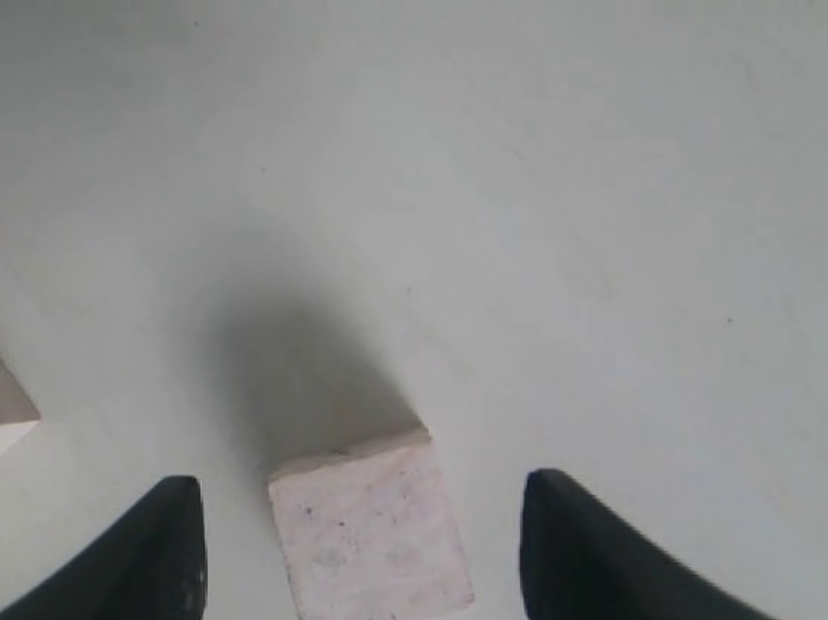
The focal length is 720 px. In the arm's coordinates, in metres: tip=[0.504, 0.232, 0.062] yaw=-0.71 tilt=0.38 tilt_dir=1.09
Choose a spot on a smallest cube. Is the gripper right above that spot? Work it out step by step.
Smallest cube: at (372, 538)
Where the gripper would land: (375, 477)
Error right in the image ≈ 0.000 m
Error up in the image ≈ -0.013 m
Image right, in the arm's axes = (cos(yaw), sin(yaw)) = (cos(-0.71), sin(-0.71)) = (0.758, -0.652)
Image up, in the arm's axes = (-sin(yaw), cos(yaw)) = (0.652, 0.758)
Move = error right × image right + error up × image up = 0.000 × (0.758, -0.652) + (-0.013) × (0.652, 0.758) = (-0.008, -0.010) m
Goal = tip + move = (0.504, 0.232) + (-0.008, -0.010) = (0.496, 0.222) m
Length of the move = √((-0.008)² + (-0.010)²) = 0.013 m
Lined up (within 0.02 m)? 0.013 < 0.02, so yes
